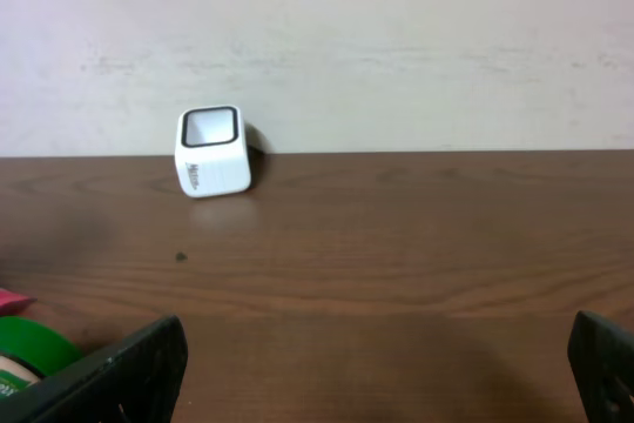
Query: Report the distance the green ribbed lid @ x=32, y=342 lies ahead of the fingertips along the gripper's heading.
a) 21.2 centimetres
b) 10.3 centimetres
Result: b) 10.3 centimetres
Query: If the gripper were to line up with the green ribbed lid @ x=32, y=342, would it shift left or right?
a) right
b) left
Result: b) left
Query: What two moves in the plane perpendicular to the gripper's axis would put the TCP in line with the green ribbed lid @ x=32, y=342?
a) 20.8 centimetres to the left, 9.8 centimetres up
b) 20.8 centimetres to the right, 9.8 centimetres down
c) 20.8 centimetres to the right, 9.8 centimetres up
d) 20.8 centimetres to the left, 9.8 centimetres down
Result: d) 20.8 centimetres to the left, 9.8 centimetres down
